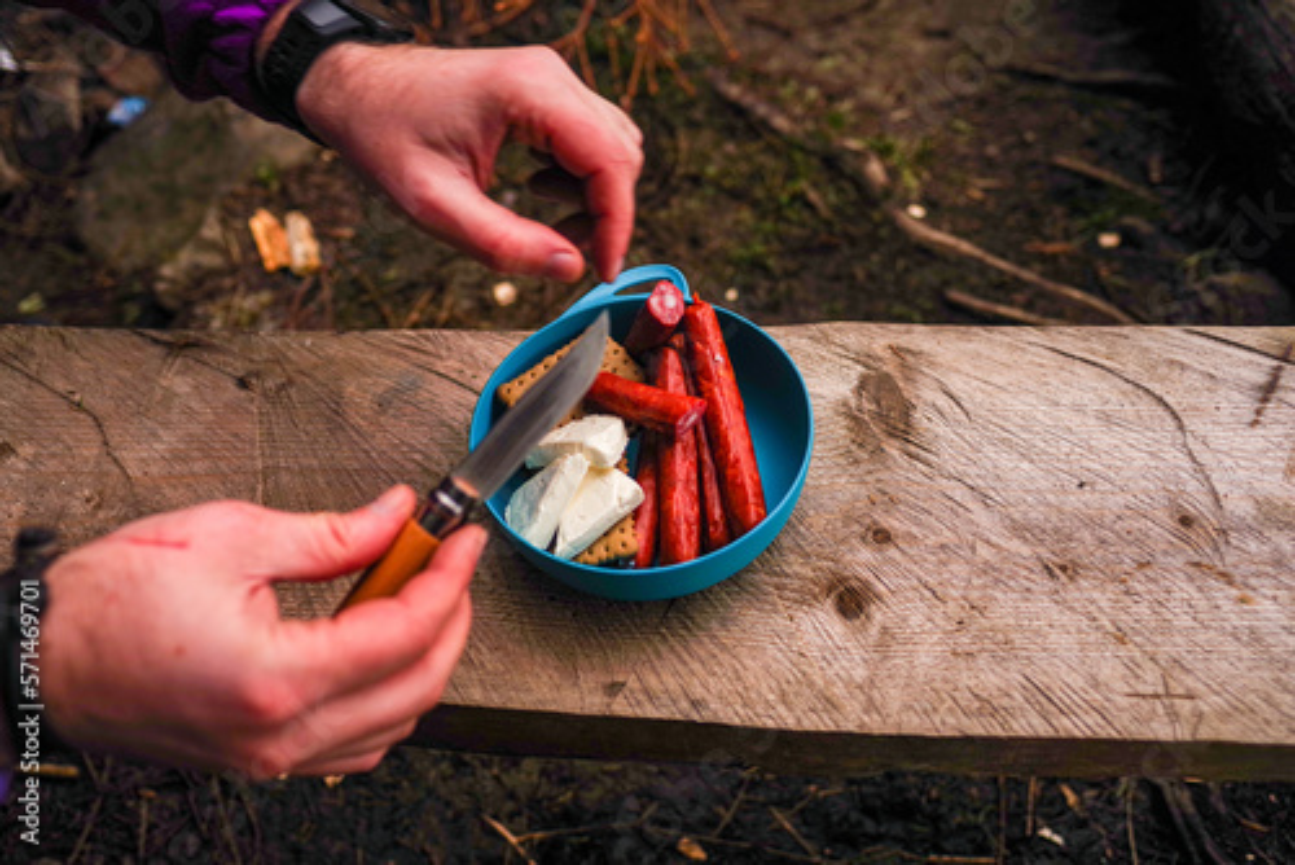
how long is the thing, the white cheese slice near [584, 441]
Reply in plain English.
0.045 m, roughly.
For a two-finger grasp, how wide is the blue plastic bowl near [762, 415]? Reply in plain English.
Probably around 0.154 m.
is the white cheese slice near [584, 441] thinner than 0.008 m across
True or false?
false
What width must the gripper clear to close on the knife near [485, 467]? Reply in plain English.
0.016 m wide.
How wide is the red sausage stick near [726, 418], so I know how far to open the claw? Reply in plain English.
Just about 0.017 m.
What's the depth of the knife near [485, 467] in this frame? Reply in plain English.
Depth: 0.392 m.
